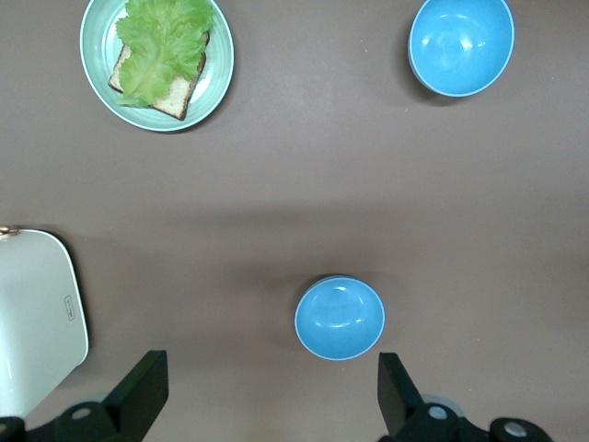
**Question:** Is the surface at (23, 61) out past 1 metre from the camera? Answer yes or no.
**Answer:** no

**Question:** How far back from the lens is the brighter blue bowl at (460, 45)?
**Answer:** 0.487 metres

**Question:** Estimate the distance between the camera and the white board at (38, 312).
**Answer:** 0.456 metres

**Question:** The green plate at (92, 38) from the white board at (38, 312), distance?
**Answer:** 0.364 metres

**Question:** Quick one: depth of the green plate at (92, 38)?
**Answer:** 0.463 metres

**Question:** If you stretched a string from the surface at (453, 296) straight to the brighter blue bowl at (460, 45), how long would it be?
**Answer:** 0.376 metres

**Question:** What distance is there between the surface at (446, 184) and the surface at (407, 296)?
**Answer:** 0.188 metres

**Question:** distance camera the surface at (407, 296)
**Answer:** 0.577 metres

